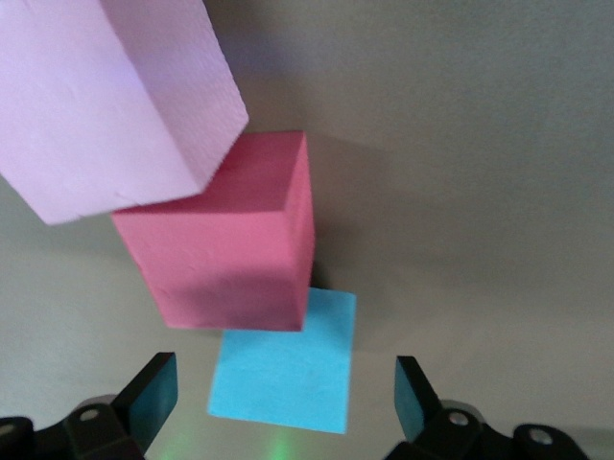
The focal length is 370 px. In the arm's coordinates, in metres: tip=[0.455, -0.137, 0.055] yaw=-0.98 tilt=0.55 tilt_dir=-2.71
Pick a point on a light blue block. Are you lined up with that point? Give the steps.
Light blue block: pixel (286, 368)
Spot straight below the gripper: (286, 374)
Gap right in the image ≈ 0.000 m
Gap up in the image ≈ 0.001 m
Image right, in the arm's axes = (cos(yaw), sin(yaw)) = (cos(-0.98), sin(-0.98)) = (0.557, -0.830)
Image up, in the arm's axes = (-sin(yaw), cos(yaw)) = (0.830, 0.557)
Move = gap right × image right + gap up × image up = 0.000 × (0.557, -0.830) + 0.001 × (0.830, 0.557) = (0.001, 0.001) m
New position = tip + move = (0.455, -0.137) + (0.001, 0.001) = (0.456, -0.136) m
Length of the move = √(0.001² + 0.001²) = 0.001 m
Lined up (within 0.02 m)? 0.001 < 0.02, so yes
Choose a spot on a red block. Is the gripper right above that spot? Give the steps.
Red block: pixel (225, 244)
Spot straight below the gripper: (286, 374)
Gap right in the image ≈ -0.016 m
Gap up in the image ≈ 0.072 m
Image right, in the arm's axes = (cos(yaw), sin(yaw)) = (cos(-0.98), sin(-0.98)) = (0.557, -0.830)
Image up, in the arm's axes = (-sin(yaw), cos(yaw)) = (0.830, 0.557)
Move = gap right × image right + gap up × image up = -0.016 × (0.557, -0.830) + 0.072 × (0.830, 0.557) = (0.051, 0.053) m
New position = tip + move = (0.455, -0.137) + (0.051, 0.053) = (0.506, -0.084) m
Length of the move = √(0.051² + 0.053²) = 0.074 m
Lined up (within 0.02 m)? 0.074 ≥ 0.02, so no
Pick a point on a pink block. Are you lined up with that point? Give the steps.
Pink block: pixel (106, 96)
Spot straight below the gripper: (286, 374)
Gap right in the image ≈ -0.040 m
Gap up in the image ≈ 0.120 m
Image right, in the arm's axes = (cos(yaw), sin(yaw)) = (cos(-0.98), sin(-0.98)) = (0.557, -0.830)
Image up, in the arm's axes = (-sin(yaw), cos(yaw)) = (0.830, 0.557)
Move = gap right × image right + gap up × image up = -0.040 × (0.557, -0.830) + 0.120 × (0.830, 0.557) = (0.077, 0.100) m
New position = tip + move = (0.455, -0.137) + (0.077, 0.100) = (0.532, -0.037) m
Length of the move = √(0.077² + 0.100²) = 0.126 m
Lined up (within 0.02 m)? 0.126 ≥ 0.02, so no
